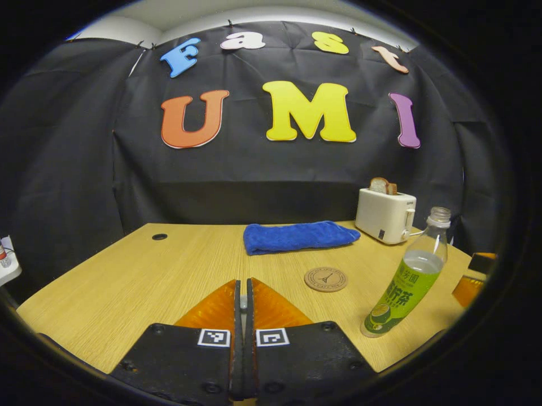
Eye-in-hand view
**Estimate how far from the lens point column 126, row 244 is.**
41.0 cm

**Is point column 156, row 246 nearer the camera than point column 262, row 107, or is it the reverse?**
Point column 156, row 246

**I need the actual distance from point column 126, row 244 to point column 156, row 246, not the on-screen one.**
11.3 cm

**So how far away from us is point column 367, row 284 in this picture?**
28.3 cm

